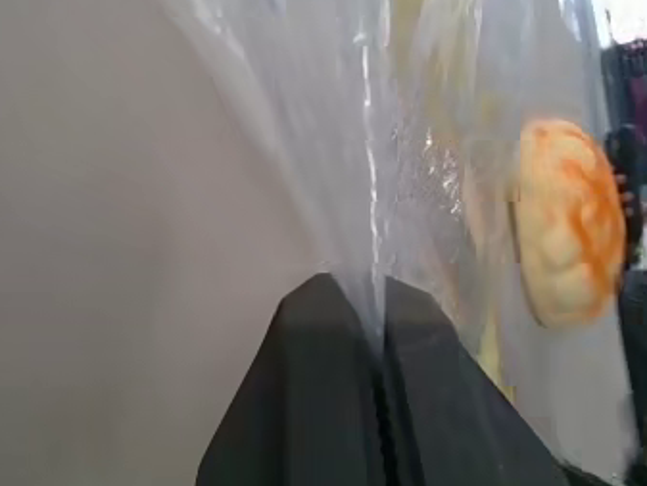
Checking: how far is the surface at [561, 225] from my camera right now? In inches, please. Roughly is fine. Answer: 14
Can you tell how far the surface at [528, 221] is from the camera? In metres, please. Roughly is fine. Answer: 0.36
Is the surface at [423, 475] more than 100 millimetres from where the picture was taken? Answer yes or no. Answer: no
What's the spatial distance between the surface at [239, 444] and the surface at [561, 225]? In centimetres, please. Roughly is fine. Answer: 32
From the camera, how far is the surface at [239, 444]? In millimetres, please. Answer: 67
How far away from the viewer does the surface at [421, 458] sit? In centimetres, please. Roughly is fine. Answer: 6
